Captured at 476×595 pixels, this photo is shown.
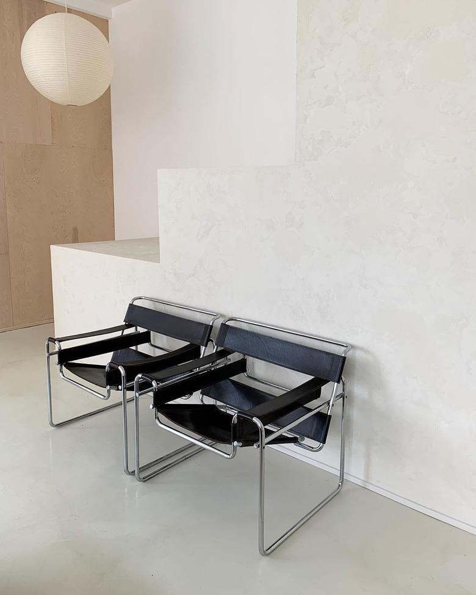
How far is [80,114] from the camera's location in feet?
17.6

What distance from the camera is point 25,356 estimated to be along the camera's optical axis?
14.1 feet

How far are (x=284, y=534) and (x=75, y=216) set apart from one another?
4.16 m

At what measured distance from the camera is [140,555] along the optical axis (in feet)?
6.60

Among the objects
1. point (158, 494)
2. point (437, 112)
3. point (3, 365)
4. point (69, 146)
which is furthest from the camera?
point (69, 146)

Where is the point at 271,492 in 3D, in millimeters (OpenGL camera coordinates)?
(148, -867, -2432)

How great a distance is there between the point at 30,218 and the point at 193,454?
10.8ft

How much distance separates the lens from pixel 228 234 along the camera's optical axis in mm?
2803

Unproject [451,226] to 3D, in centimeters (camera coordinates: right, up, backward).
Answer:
(80, 27, -206)

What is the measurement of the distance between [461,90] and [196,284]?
1.64m

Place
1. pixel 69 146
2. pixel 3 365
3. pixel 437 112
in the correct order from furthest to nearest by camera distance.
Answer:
pixel 69 146
pixel 3 365
pixel 437 112

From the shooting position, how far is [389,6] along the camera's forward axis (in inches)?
82.9

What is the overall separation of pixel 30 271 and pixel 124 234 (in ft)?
3.37

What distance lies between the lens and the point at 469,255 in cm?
203

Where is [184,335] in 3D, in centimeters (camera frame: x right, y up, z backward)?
(-29, -21, -299)

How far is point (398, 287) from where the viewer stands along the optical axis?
223 cm

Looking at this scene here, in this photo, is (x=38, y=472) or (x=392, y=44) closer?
(x=392, y=44)

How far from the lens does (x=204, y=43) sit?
459 centimetres

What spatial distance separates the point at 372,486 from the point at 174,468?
36.5 inches

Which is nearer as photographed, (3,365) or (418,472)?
(418,472)

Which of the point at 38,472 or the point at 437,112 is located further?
the point at 38,472

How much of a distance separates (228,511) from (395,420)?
80 cm

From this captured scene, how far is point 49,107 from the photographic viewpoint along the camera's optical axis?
508 cm
